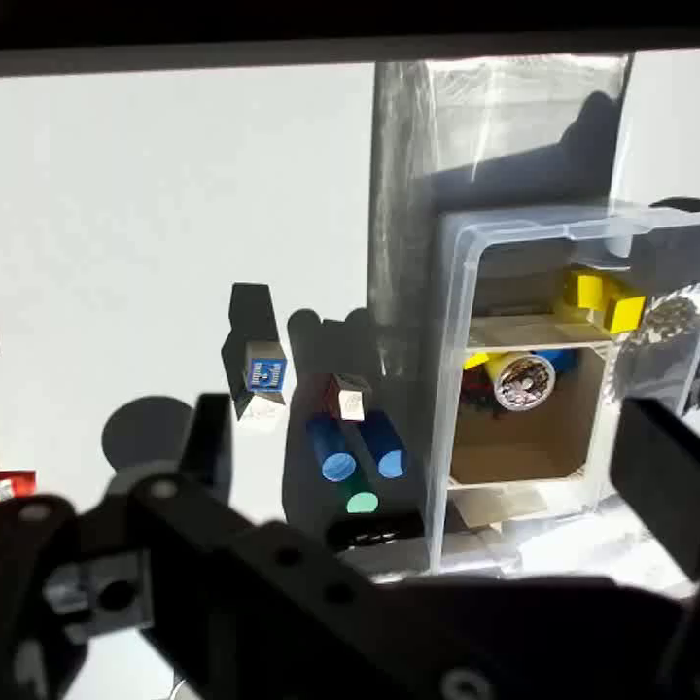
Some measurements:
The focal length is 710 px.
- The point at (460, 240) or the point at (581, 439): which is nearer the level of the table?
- The point at (460, 240)
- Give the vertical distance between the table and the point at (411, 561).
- Roughly 7.9 cm
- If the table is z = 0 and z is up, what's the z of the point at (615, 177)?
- Roughly 0.0 cm
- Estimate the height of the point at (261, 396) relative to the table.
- Roughly 3.0 cm
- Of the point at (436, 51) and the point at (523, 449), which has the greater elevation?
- The point at (523, 449)
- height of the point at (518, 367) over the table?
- Roughly 6.5 cm
